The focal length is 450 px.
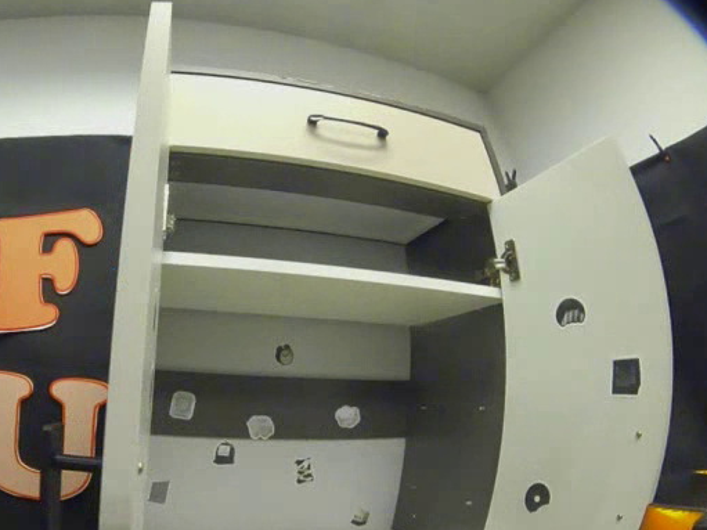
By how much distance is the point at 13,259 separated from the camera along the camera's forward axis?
0.687 meters

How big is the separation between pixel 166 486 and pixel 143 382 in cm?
56.7

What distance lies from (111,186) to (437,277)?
69.4 centimetres

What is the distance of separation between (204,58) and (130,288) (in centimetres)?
146.9

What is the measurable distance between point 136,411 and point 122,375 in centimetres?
1.9

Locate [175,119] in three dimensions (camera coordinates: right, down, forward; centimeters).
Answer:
(-17.7, -18.6, 43.7)

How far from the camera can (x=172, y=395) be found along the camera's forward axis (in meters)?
0.633

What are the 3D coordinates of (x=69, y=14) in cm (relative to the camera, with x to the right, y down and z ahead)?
(-87.7, -115.2, 119.4)

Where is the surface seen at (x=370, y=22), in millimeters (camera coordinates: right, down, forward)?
(201, -1089, 1572)

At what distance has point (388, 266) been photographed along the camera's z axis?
85.9 cm

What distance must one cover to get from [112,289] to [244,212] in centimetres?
33.0

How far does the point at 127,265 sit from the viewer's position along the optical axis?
17.7cm

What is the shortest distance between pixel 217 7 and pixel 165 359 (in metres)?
1.489

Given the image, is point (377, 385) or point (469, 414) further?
point (377, 385)

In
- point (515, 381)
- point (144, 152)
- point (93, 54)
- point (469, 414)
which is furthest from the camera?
point (93, 54)

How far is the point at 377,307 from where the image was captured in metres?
0.656

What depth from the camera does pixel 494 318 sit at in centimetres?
63.9

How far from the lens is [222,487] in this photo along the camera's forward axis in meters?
0.622

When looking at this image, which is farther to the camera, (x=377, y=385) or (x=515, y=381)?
(x=377, y=385)

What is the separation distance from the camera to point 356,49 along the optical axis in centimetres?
169.8

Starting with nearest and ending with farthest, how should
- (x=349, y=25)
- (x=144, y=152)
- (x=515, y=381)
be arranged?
(x=144, y=152) < (x=515, y=381) < (x=349, y=25)

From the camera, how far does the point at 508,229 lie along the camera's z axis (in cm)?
61.8

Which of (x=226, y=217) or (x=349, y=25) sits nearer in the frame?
(x=226, y=217)
